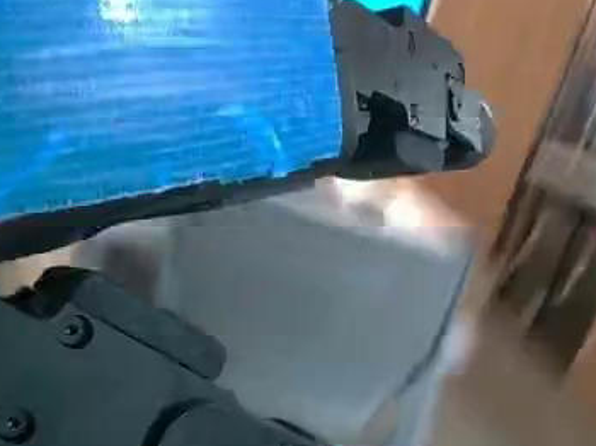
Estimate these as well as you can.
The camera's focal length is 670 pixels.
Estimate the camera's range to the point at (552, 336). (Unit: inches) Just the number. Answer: 115.7
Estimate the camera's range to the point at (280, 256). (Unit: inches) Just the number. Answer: 40.1
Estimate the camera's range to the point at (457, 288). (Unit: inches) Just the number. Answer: 38.7
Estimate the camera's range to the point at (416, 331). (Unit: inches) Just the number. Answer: 39.8
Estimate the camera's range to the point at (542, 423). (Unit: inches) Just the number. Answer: 91.8
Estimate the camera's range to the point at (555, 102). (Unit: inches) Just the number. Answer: 153.3
